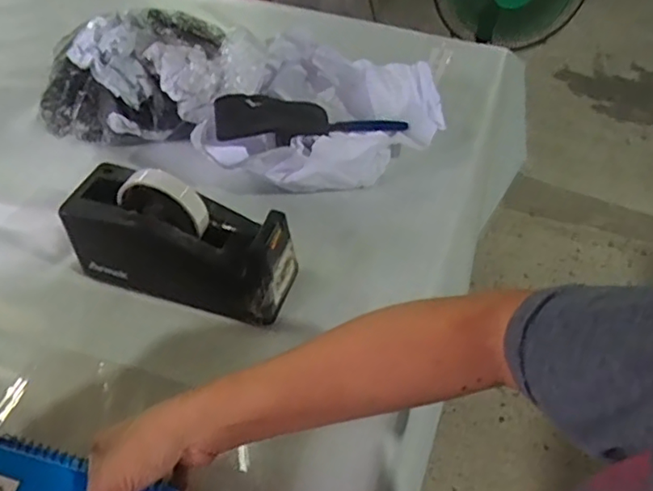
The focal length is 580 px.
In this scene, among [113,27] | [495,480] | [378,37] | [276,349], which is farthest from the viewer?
[495,480]

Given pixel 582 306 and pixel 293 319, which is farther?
pixel 293 319

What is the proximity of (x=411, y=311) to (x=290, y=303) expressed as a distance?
0.696ft

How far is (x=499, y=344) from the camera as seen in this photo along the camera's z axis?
0.345 meters

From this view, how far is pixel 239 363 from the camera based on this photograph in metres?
0.518

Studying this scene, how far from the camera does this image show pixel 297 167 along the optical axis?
1.981 ft

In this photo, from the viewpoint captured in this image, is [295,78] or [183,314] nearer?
[183,314]

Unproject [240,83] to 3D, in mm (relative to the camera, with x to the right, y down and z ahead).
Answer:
(-94, -176, 635)

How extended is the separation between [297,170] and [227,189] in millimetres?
106

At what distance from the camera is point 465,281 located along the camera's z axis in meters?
0.658

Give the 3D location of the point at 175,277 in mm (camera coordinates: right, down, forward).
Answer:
(-137, 29, 528)

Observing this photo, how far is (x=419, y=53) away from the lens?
92.2 centimetres

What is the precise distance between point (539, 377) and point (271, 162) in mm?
364

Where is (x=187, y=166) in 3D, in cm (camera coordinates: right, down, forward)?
(-16.5, -9.4, 69.2)

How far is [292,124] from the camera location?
0.635 m

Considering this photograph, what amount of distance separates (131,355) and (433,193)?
14.78 inches

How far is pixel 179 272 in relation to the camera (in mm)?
522

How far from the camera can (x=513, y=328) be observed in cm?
34.1

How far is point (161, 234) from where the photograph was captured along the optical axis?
509mm

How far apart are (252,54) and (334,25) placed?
353 mm

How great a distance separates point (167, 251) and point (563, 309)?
33.3 cm

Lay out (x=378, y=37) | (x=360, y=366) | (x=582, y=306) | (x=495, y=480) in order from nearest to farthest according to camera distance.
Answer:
(x=582, y=306) < (x=360, y=366) < (x=378, y=37) < (x=495, y=480)

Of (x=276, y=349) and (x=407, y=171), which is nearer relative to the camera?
(x=276, y=349)
